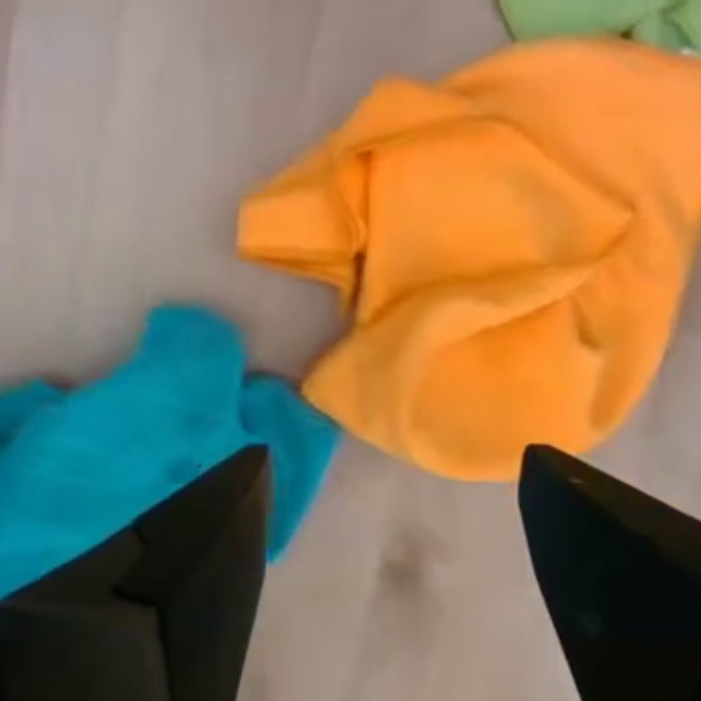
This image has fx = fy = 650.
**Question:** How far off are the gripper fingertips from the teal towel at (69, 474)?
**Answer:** That's about 0.221 m.

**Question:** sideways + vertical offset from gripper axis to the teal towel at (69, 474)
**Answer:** It's 0.129 m to the left and 0.087 m down.

